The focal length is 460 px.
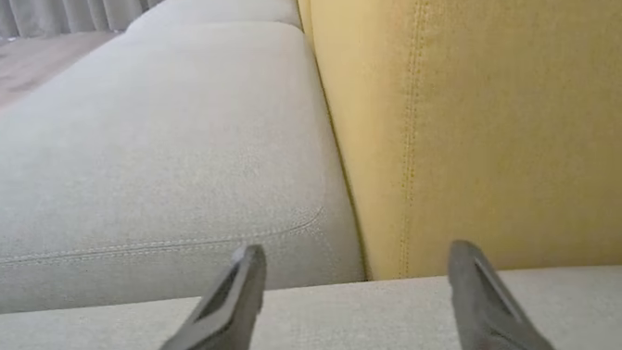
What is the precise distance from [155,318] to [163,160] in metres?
0.266

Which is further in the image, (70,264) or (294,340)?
(70,264)

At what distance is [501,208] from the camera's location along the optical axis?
393 mm

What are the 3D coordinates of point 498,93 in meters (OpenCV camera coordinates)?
(0.143, -0.062, 0.346)

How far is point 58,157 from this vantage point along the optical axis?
1.910 ft

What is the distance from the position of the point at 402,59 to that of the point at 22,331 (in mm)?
339

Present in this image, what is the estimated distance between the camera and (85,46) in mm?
3049

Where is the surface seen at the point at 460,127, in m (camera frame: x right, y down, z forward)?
(0.119, -0.038, 0.362)

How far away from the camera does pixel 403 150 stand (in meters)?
0.394

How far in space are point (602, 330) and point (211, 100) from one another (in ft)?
2.009

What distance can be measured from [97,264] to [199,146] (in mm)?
193

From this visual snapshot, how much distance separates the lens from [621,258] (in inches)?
17.04

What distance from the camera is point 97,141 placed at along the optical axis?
0.610 metres

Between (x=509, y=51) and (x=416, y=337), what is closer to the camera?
(x=416, y=337)

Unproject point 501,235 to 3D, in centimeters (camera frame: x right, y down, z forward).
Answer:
(17.7, 5.6, 40.7)

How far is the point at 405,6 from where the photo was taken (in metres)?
0.350

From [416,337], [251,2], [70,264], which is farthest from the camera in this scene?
[251,2]

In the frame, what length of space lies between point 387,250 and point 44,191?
1.237 feet

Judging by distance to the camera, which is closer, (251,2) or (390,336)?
(390,336)

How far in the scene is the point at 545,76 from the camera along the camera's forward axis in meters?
0.339

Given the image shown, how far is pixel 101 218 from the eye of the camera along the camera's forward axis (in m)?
0.482

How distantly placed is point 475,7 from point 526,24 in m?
0.039

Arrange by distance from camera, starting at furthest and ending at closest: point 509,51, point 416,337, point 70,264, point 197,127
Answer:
point 197,127, point 70,264, point 509,51, point 416,337
